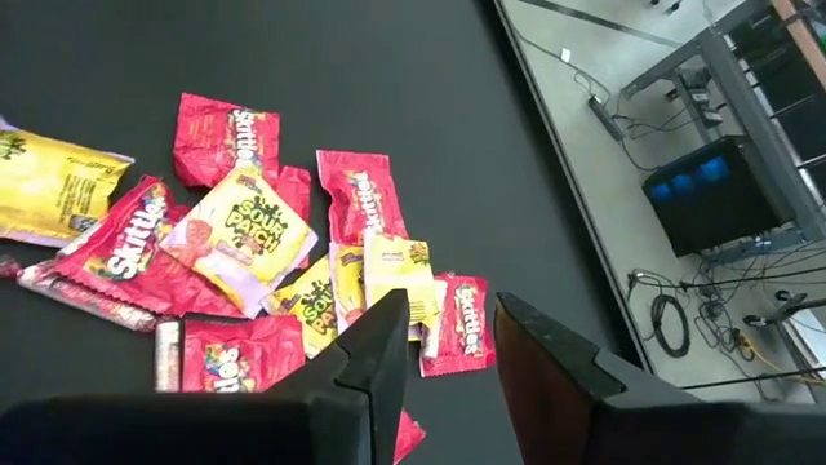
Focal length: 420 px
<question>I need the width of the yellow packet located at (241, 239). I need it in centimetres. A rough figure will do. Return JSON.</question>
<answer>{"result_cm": 7}</answer>
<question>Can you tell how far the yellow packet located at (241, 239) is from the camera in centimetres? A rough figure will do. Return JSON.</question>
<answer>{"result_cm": 28}</answer>
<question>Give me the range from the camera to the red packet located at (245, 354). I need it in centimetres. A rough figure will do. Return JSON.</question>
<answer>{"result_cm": 27}</answer>
